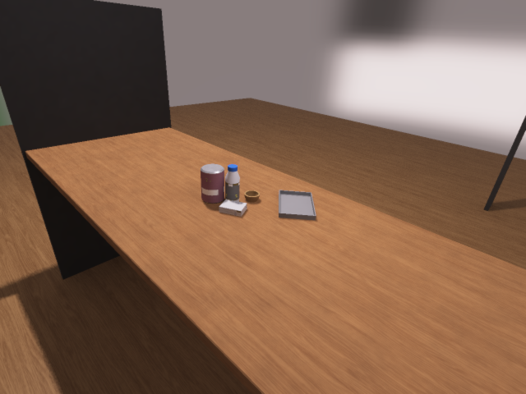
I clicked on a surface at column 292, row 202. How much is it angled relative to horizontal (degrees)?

Around 0 degrees

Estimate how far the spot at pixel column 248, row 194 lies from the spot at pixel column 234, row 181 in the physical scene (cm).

Around 9.9 cm

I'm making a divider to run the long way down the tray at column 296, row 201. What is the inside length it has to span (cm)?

Around 15.4 cm

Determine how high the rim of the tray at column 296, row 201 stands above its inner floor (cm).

Around 1.3 cm

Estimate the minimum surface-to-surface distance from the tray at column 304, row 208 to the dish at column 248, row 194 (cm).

Around 6.4 cm

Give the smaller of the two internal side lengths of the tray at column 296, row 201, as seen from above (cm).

Around 10.6 cm

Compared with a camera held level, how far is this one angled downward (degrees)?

Around 27 degrees

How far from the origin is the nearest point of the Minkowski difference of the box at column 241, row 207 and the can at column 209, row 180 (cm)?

Around 2.0 cm

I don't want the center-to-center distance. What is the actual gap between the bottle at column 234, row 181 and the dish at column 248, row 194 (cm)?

Around 1.8 cm

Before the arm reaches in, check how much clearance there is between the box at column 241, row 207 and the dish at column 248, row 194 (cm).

Around 3.9 cm

